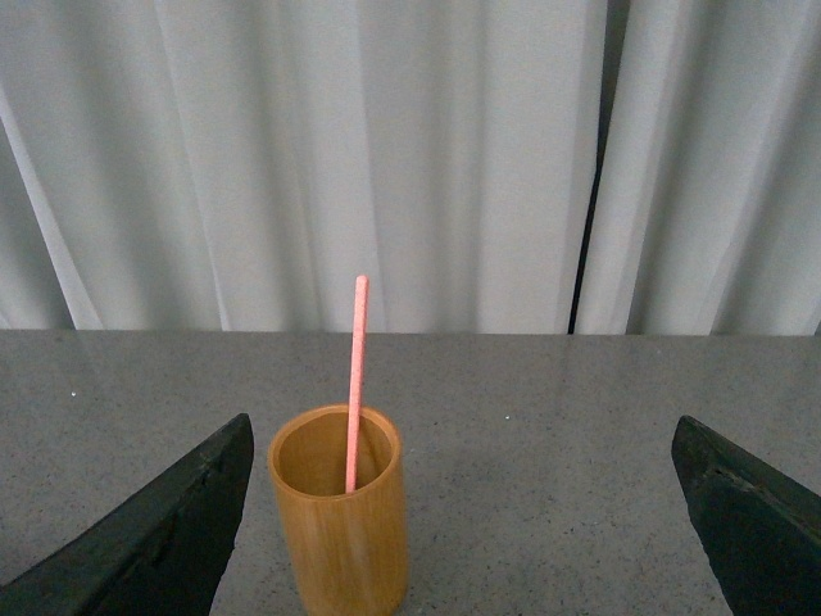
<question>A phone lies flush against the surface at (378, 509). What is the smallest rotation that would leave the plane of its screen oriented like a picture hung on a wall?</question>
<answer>3°</answer>
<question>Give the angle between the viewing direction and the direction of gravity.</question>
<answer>61°</answer>
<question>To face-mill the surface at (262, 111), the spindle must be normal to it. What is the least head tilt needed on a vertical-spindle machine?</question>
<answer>89°</answer>
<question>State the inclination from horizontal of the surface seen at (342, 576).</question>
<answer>90°</answer>
